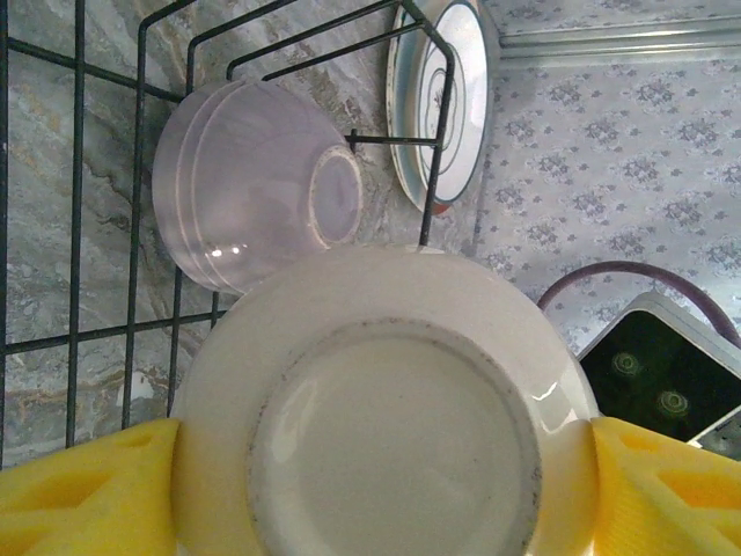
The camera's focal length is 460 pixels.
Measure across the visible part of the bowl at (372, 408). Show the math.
True span ≈ 8.0 cm
Edge pixels: (176, 401), (594, 401)
Span in pixels = 594 − 176 = 418 px
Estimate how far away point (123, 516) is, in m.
0.07
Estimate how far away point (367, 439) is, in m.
0.07
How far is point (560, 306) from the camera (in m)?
0.76
